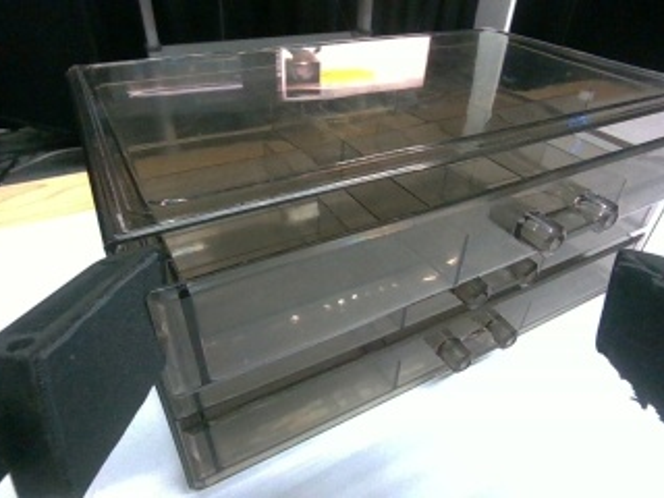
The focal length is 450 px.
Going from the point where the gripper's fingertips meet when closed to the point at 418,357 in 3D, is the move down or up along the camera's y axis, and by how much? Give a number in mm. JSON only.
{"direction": "down", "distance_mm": 34}

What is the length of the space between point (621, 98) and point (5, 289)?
11.92 inches

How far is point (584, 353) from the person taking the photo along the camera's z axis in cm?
20.0

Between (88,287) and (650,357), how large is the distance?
90 millimetres

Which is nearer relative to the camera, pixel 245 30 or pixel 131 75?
pixel 131 75

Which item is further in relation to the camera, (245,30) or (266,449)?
(245,30)

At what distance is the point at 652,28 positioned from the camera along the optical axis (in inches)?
39.92

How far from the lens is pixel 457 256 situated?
118 millimetres

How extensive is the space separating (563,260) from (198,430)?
0.158 meters

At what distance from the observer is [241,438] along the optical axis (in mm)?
144

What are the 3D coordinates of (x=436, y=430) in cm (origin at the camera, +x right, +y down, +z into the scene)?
(4.0, 6.9, 17.0)

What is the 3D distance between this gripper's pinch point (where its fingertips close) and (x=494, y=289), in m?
0.065

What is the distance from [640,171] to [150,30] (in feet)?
4.985

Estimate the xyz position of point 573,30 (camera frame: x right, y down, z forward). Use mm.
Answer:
(666, -603, 1216)

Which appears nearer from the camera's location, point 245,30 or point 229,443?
point 229,443

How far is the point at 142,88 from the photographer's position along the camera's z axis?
178mm

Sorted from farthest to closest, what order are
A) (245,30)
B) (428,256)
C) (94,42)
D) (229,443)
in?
1. (245,30)
2. (94,42)
3. (229,443)
4. (428,256)

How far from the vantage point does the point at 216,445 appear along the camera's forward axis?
140mm

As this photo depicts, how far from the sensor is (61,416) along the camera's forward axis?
57mm

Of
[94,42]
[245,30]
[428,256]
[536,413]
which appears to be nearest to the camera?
[428,256]

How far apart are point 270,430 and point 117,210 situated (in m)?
0.093

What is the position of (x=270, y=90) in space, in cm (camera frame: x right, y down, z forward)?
(-2.7, -7.0, 20.1)

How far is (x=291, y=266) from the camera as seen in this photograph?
0.297 feet

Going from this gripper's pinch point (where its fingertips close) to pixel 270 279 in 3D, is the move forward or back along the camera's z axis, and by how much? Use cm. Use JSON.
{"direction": "back", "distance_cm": 2.4}

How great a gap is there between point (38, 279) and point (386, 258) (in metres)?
0.206

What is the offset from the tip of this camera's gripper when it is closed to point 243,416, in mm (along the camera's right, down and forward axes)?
(-39, 43, 25)

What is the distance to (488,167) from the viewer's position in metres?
0.126
